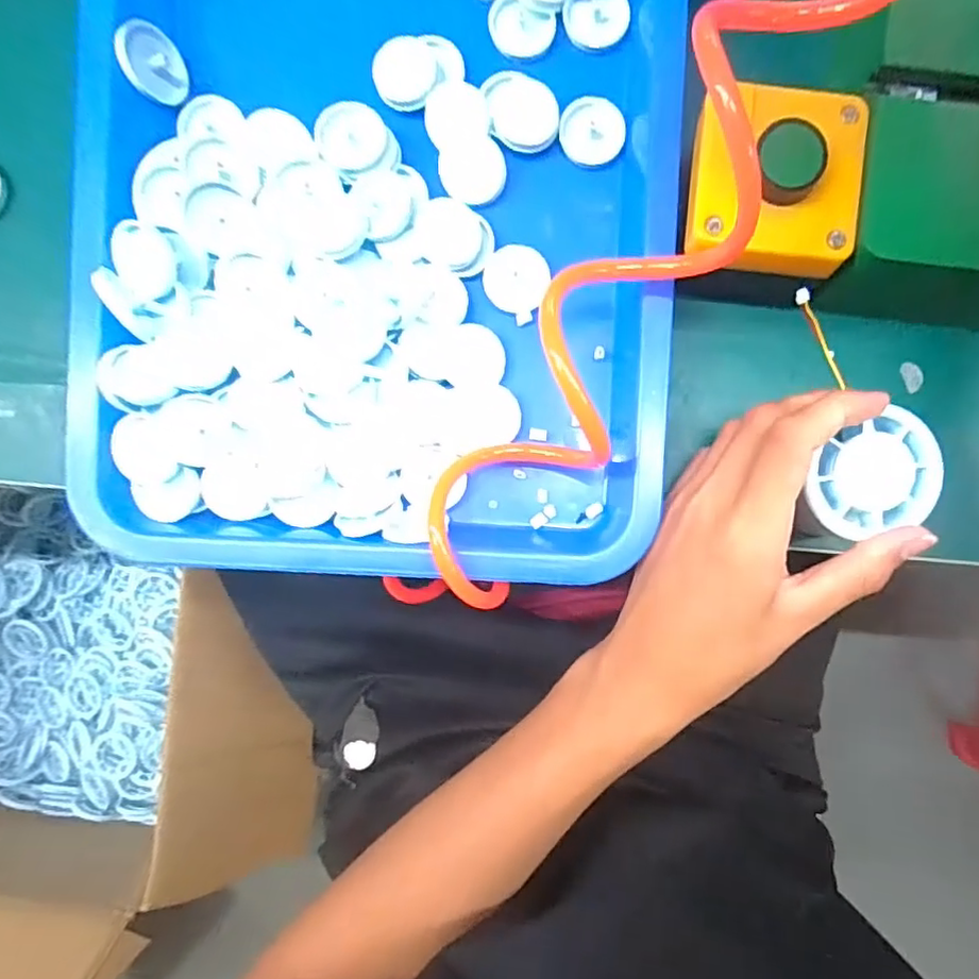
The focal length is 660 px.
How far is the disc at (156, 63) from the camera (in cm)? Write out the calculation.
Edge pixels: (123, 23), (179, 105)
True size: about 4.6 cm
Size in the image = sqrt((179 - 123)^2 + (105 - 23)^2) = 99 px
Distance = focal length * true size / size in the image = 660 * 4.6 / 99 = 30.7 cm
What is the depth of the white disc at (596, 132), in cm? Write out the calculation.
Edge pixels: (592, 96), (592, 168)
True size: about 3.4 cm
Size in the image = 168 - 96 = 72 px
Distance = focal length * true size / size in the image = 660 * 3.4 / 72 = 31.2 cm
